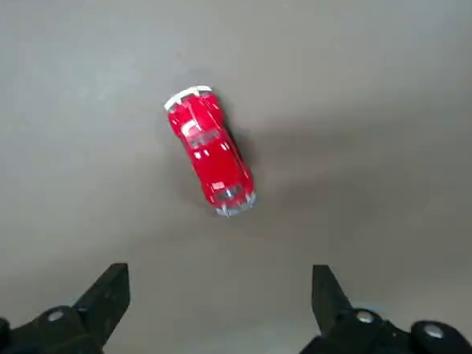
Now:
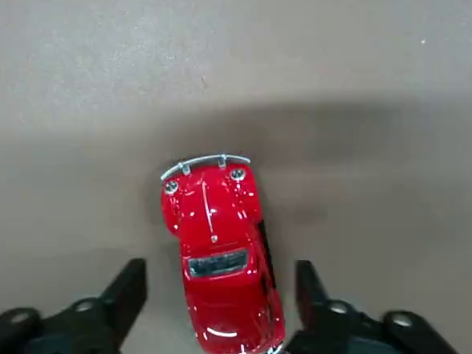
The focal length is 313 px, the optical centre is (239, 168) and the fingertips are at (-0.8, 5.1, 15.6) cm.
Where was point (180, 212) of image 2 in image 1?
[177, 123]
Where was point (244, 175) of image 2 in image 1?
[209, 96]
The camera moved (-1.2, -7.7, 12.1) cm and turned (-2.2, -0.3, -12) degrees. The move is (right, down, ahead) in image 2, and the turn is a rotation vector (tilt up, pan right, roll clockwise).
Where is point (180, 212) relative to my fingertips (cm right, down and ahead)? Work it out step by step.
Match in image 1: (177, 123)
Lens distortion: small
With the camera's turn undone = (177, 123) rotated by (2.2, 0.3, 12) degrees = (190, 99)
Parallax in y = 99 - 212 = -113 px
Pixels from centre = 99 - 168 = -69 px
Depth = (focal length × move down - pixels from centre × move ahead) / parallax = (313 × (-7.7) - (-69) × 12.1) / (-113) = (-2410.1 - (-834.9)) / (-113) = -1575.2 / (-113) = 13.9 cm
Right of the camera = (x - centre x) × depth / focal length = (180 - 239) × 13.9 / 313 = -2.6 cm
Down from the camera = (y - centre y) × depth / focal length = (212 - 168) × 13.9 / 313 = 2.0 cm
Offset = (right, down, depth) - fingertips = (-2.6, 2.0, 13.9) - (-0.8, 5.1, 15.6) = (-1.8, -3.1, -1.7) cm
Between the fingers? no
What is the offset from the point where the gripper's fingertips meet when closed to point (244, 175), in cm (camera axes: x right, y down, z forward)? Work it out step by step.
Match in image 1: (209, 96)
Lens distortion: small
With the camera's turn undone = (209, 96) rotated by (2.2, 0.3, 12) degrees = (227, 79)
Parallax in y = 79 - 175 = -96 px
Pixels from centre = 79 - 168 = -89 px
Depth = (focal length × move down - pixels from centre × move ahead) / parallax = (313 × (-7.7) - (-89) × 12.1) / (-96) = (-2410.1 - (-1076.9)) / (-96) = -1333.2 / (-96) = 13.9 cm
Right of the camera = (x - centre x) × depth / focal length = (244 - 239) × 13.9 / 313 = 0.2 cm
Down from the camera = (y - centre y) × depth / focal length = (175 - 168) × 13.9 / 313 = 0.3 cm
Offset = (right, down, depth) - fingertips = (0.2, 0.3, 13.9) - (-0.8, 5.1, 15.6) = (1.0, -4.8, -1.7) cm
Between the fingers? no
